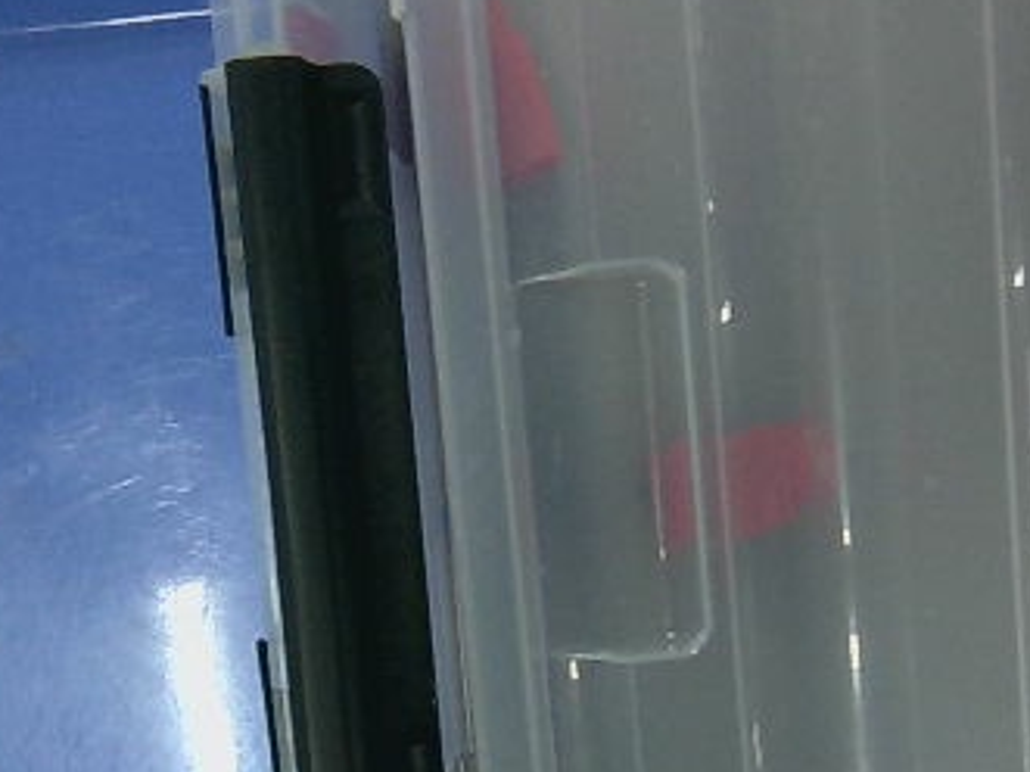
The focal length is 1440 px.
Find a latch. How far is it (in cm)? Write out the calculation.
Position in the image: (343, 480)
Opposite edges: (261, 478), (416, 463)
Apparent size = sqrt((416 - 261)^2 + (478 - 463)^2) = 156 px
True size: about 3.4 cm
Distance from the camera = focal length * true size / apparent size = 1440 * 3.4 / 156 = 31.4 cm
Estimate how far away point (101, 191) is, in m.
0.47
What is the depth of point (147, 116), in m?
0.47
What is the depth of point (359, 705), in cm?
31.5
